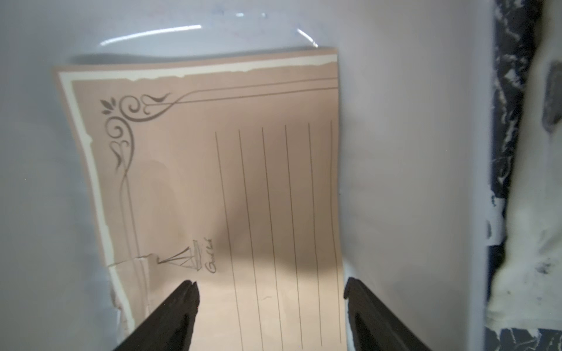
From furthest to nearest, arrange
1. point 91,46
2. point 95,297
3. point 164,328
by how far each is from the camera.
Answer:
1. point 95,297
2. point 91,46
3. point 164,328

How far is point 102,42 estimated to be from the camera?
0.09 meters

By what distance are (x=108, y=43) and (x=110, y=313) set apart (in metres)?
0.14

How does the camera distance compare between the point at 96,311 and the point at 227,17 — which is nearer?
the point at 227,17

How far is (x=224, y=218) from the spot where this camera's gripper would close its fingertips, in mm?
43

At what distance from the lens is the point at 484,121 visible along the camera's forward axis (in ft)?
0.39

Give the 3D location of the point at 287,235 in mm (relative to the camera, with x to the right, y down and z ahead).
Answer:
(8, 31, 114)

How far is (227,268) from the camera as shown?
0.11 m

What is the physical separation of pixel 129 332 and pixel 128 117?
0.12 metres

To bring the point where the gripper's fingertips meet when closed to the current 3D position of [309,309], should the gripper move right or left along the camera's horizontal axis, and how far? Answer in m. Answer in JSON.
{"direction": "right", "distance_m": 0.021}

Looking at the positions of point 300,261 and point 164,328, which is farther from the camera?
point 300,261

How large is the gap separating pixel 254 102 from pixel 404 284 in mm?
143

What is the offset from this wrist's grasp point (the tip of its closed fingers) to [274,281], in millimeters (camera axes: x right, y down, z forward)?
(0, 6, 20)

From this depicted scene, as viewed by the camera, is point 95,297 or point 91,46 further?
point 95,297

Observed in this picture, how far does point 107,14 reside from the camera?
0.293 ft

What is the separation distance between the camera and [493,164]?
0.12m

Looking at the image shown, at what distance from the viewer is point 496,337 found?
0.14m

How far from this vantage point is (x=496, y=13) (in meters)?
0.11

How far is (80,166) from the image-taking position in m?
0.10

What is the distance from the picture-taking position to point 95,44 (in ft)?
0.30

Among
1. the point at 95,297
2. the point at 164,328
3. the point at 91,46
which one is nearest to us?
the point at 164,328

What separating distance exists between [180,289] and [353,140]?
11.1cm

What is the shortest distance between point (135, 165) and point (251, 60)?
0.253 feet

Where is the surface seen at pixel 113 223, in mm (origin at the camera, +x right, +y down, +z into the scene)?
(-87, 23, 107)

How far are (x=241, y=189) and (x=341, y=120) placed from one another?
0.07 meters

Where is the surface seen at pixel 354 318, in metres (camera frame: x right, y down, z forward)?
(0.036, 0.057, 0.086)

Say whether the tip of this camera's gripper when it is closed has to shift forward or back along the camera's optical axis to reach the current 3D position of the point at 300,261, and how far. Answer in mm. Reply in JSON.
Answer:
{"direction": "forward", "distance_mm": 20}
